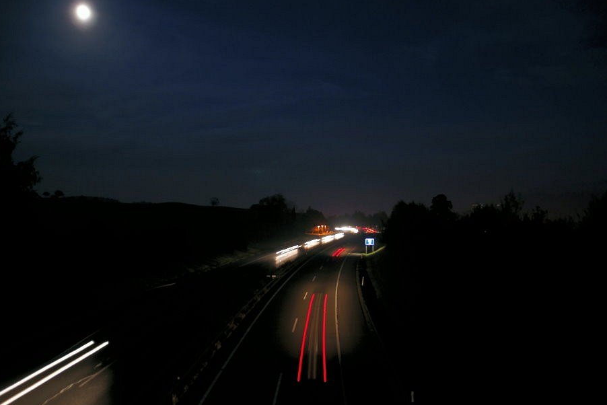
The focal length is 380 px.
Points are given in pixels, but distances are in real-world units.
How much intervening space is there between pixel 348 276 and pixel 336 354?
27.9 meters

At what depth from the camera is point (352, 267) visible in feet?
187

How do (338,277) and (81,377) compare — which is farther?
(338,277)

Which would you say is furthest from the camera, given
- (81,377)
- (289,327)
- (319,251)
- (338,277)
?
(319,251)

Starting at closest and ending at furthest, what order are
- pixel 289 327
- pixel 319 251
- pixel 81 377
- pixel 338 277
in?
pixel 81 377, pixel 289 327, pixel 338 277, pixel 319 251

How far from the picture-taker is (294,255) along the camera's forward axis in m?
69.7

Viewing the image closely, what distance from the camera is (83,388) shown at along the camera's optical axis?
15.9 meters

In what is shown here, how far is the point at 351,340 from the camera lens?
24090 mm

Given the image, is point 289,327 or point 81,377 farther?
point 289,327

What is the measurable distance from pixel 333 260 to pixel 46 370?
169ft

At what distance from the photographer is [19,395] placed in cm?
1488

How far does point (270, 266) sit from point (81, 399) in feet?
138

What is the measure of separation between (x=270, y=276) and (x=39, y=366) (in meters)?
29.6

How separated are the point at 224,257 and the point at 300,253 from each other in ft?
55.1

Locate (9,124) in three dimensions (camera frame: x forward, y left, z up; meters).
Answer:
(26.84, 20.93, 5.48)

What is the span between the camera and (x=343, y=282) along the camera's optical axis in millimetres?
44320

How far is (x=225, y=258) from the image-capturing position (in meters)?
63.1

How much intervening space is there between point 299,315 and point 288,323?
2.44 meters

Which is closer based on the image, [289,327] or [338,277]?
[289,327]

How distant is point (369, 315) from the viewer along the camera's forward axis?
30.1 metres

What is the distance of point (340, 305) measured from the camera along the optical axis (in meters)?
33.5

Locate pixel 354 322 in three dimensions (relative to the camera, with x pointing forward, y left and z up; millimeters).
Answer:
(28353, -3892, -9099)

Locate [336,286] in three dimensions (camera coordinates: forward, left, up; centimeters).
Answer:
(4220, -368, -947)
